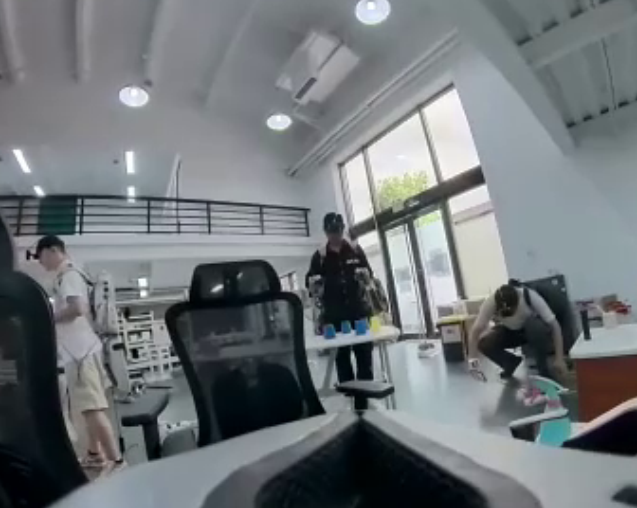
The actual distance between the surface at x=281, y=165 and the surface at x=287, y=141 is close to 0.71 metres.
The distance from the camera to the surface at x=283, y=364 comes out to 1.05 metres.
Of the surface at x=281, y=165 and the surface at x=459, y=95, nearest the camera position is the surface at x=459, y=95.
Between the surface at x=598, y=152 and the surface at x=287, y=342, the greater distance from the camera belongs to the surface at x=598, y=152.
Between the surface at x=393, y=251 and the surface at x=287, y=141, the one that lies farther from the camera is the surface at x=287, y=141.
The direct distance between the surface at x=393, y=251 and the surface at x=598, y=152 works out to 3.94 metres.
